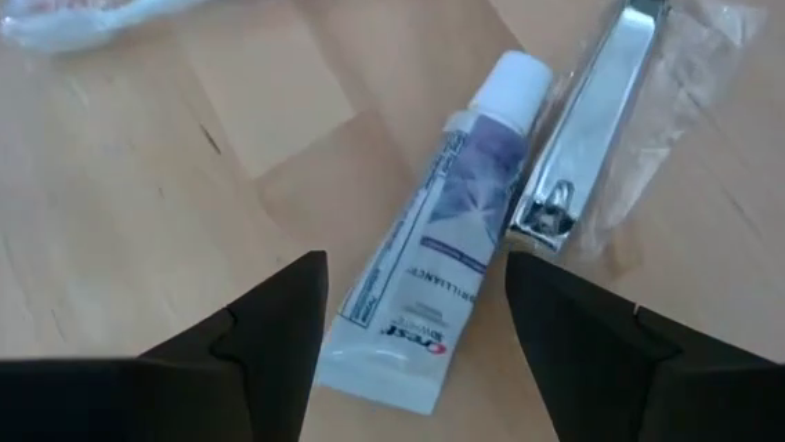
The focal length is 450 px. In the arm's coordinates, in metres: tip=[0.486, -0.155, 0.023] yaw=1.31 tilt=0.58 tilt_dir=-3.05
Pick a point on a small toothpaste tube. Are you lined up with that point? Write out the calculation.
Small toothpaste tube: at (434, 274)
Going straight down, the gripper lands at: (423, 275)
Offset right in the image ≈ 0.002 m
Offset up in the image ≈ 0.001 m
Image right, in the arm's axes = (cos(yaw), sin(yaw)) = (cos(1.31), sin(1.31)) = (0.258, 0.966)
Image up, in the arm's axes = (-sin(yaw), cos(yaw)) = (-0.966, 0.258)
Move = offset right × image right + offset up × image up = 0.002 × (0.258, 0.966) + 0.001 × (-0.966, 0.258) = (0.000, 0.002) m
Target = tip + move = (0.486, -0.155) + (0.000, 0.002) = (0.486, -0.153) m
Length of the move = √(0.000² + 0.002²) = 0.002 m
Lined up (within 0.02 m)? 0.002 < 0.02, so yes
